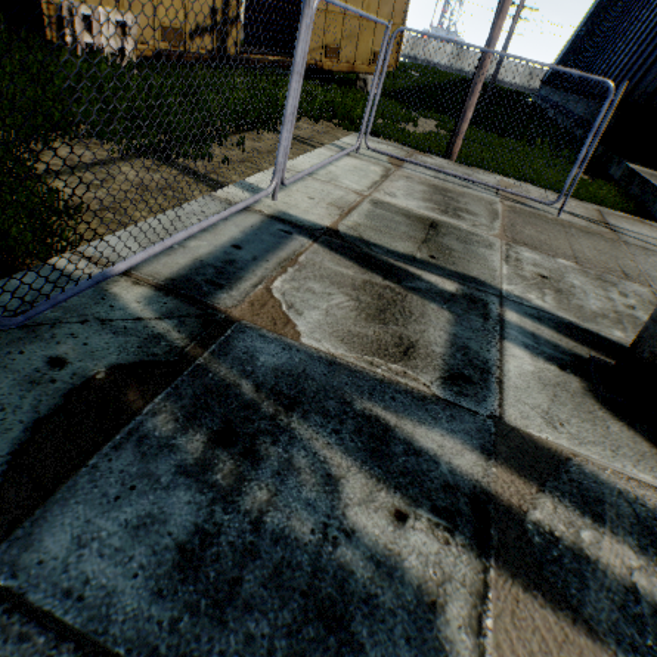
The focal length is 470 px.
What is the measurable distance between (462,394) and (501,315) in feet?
4.76

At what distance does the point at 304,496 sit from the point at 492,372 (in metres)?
1.88

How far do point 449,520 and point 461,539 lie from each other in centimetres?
10

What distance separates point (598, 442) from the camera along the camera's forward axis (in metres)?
3.16

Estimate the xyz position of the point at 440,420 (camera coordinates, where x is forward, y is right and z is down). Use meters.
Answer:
(2.98, 0.70, 0.55)

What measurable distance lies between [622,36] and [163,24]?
78.9ft

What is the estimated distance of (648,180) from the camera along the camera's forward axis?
36.1ft

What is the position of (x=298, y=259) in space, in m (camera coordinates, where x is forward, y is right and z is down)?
(4.39, -0.27, -0.66)

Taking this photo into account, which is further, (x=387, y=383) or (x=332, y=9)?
(x=332, y=9)

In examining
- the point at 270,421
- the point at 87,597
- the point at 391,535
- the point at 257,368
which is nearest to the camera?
the point at 87,597

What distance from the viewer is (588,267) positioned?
6111mm

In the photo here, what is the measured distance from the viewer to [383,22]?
6930 mm

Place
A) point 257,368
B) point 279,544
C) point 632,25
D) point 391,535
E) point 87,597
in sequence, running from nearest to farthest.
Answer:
point 87,597 < point 279,544 < point 391,535 < point 257,368 < point 632,25

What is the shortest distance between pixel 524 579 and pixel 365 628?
81cm

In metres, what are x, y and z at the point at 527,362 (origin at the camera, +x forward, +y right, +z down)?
(3.79, 1.59, 0.26)

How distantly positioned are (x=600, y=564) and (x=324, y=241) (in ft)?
11.5

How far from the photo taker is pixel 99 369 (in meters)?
2.66

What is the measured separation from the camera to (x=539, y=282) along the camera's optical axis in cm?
529

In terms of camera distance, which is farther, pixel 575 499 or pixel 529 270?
pixel 529 270

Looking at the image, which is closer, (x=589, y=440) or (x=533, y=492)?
(x=533, y=492)

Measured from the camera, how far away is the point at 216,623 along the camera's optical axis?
5.88 ft

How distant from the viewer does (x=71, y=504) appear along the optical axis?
79.4 inches

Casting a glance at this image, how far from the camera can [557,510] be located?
2.61 meters
